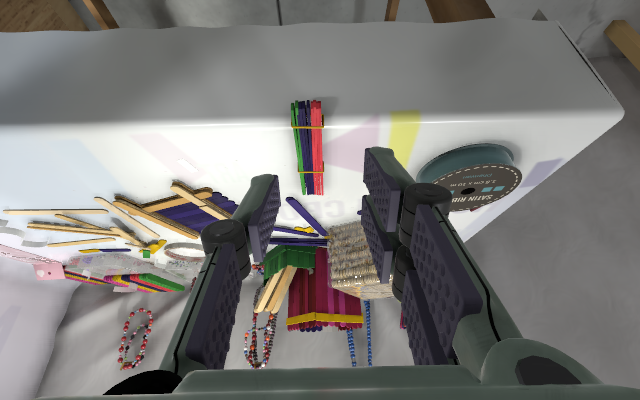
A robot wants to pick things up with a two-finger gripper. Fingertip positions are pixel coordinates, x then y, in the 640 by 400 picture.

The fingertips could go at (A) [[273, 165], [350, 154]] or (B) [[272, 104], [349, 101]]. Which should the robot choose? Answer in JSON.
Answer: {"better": "A", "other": "off_balance"}

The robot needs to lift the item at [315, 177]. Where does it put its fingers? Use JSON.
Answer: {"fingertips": [[285, 153], [335, 152]]}

